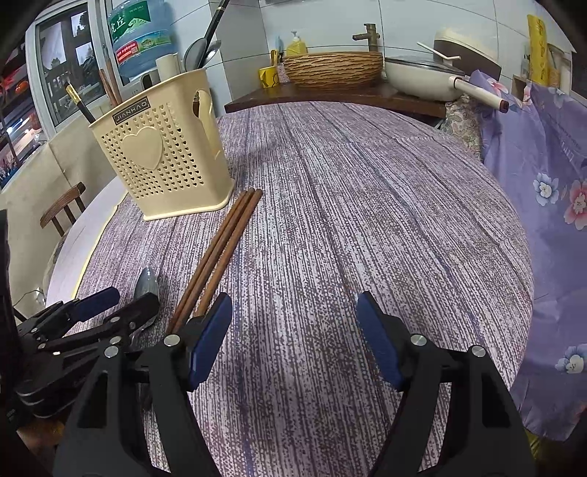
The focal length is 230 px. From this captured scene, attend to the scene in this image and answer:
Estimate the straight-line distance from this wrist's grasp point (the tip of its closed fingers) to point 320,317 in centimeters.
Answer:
3.0

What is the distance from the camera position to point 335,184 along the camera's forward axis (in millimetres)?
250

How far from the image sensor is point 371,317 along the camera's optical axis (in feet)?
0.309

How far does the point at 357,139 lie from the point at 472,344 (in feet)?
1.052

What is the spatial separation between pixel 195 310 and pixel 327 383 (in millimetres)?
114

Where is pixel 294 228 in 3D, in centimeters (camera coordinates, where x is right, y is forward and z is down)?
(0.0, 21.0, -0.8)

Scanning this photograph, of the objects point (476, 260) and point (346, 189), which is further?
point (346, 189)

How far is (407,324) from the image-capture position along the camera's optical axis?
0.130 metres

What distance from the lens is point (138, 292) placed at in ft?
0.523

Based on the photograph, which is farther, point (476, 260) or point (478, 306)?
point (476, 260)

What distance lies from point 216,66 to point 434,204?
0.936 m

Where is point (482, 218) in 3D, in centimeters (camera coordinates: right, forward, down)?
(20.4, 18.2, -2.0)

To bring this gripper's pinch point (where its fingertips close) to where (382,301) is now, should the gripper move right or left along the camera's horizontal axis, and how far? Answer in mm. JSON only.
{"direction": "right", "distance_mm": 61}

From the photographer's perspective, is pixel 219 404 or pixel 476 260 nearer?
pixel 219 404

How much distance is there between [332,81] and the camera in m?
0.608

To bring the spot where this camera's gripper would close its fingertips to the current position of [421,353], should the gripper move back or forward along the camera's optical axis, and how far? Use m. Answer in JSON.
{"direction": "back", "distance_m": 0.066}

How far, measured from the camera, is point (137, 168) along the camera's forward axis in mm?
203

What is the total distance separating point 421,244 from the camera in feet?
0.570

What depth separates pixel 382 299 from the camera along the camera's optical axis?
0.483ft

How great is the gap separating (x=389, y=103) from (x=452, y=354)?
0.695 metres

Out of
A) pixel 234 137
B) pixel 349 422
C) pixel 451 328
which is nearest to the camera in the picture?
pixel 349 422

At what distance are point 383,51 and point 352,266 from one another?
1.103m

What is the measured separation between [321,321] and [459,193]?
0.714ft

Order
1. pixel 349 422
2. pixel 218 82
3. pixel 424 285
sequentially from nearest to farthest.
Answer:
pixel 349 422
pixel 424 285
pixel 218 82

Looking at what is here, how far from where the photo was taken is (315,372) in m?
0.121

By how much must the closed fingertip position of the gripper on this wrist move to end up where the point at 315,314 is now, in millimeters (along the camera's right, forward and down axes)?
(13, 20, 17)

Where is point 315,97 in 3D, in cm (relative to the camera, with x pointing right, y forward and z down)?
(6.8, 62.0, -44.2)
